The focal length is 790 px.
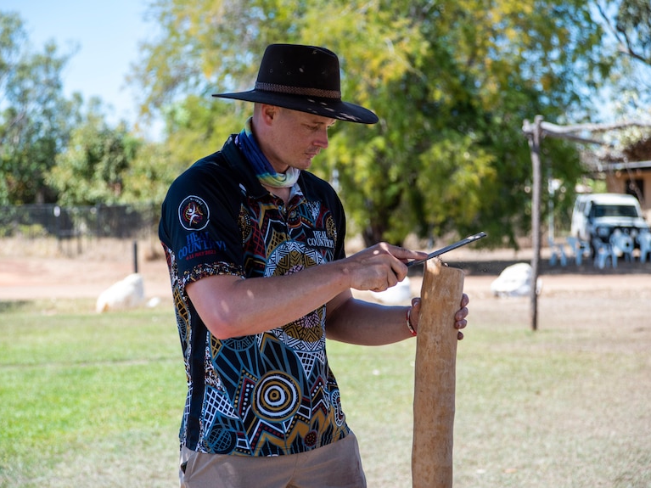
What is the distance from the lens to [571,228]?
97.1 feet

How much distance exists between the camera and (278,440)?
2.29 meters

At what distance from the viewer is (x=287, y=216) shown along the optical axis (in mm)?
2467

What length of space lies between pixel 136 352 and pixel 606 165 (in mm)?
7667

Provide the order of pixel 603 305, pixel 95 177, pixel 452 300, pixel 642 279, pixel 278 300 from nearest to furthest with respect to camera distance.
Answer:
pixel 278 300
pixel 452 300
pixel 603 305
pixel 642 279
pixel 95 177

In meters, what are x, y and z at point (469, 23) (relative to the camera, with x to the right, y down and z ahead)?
(3.64, -5.58, 20.03)

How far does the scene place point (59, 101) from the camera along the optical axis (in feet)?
174

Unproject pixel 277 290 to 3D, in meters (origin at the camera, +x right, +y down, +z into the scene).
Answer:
(-0.13, 0.13, 2.12)

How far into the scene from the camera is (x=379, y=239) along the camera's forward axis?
75.2ft

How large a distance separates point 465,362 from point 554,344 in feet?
5.93

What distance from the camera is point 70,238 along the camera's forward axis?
3068 cm

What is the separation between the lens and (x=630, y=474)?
5.37 meters

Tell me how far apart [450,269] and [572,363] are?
7251mm

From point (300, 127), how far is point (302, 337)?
0.64 meters

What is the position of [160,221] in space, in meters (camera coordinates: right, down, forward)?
(-0.52, -0.07, 2.47)

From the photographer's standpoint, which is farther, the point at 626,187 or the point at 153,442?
the point at 626,187

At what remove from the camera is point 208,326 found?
214cm

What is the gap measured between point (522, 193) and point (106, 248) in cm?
1588

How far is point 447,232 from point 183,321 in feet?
71.4

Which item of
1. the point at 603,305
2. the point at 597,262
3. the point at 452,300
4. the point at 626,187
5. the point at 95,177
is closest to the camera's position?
the point at 452,300

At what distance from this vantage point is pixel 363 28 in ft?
63.7

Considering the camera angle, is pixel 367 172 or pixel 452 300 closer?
pixel 452 300

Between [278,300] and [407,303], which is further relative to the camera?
[407,303]
